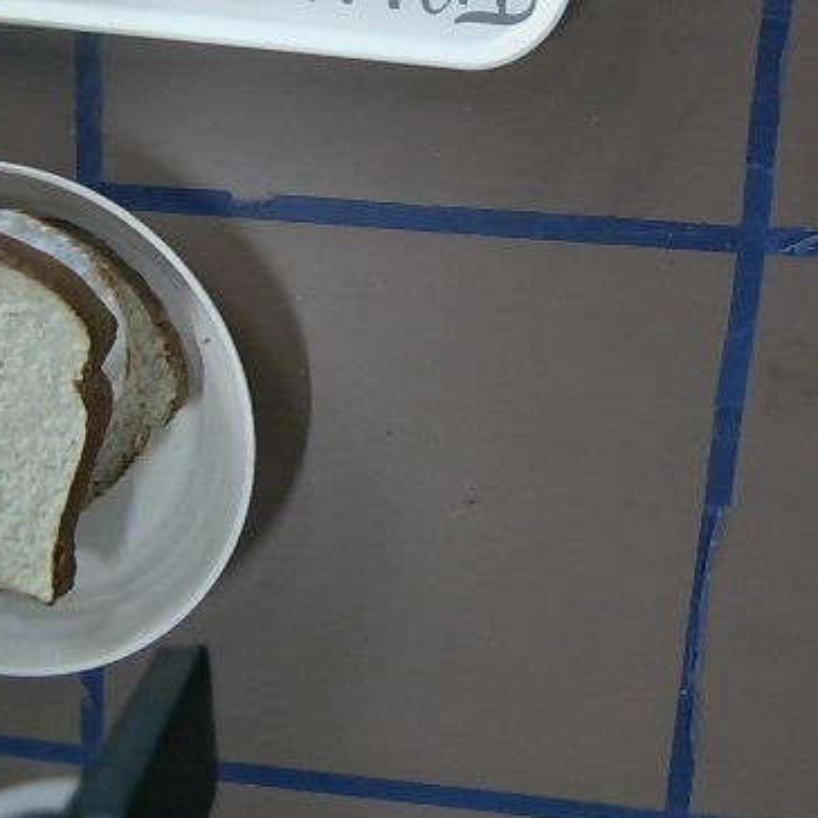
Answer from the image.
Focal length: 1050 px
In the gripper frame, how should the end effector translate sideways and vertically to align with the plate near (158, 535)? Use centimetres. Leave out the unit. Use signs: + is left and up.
(+12.6, -6.9)

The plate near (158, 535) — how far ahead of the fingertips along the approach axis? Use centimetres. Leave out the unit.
24.8

